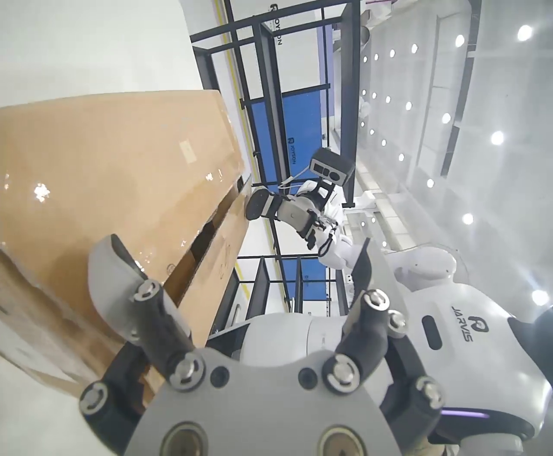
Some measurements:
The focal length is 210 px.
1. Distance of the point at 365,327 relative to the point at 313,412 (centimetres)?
approximately 3.5 cm
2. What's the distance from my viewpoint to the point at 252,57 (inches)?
approximately 97.2 in
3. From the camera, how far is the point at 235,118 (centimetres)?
approximately 261.1 cm
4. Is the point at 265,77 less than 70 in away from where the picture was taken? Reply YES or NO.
YES
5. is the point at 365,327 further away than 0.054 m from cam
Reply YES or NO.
YES
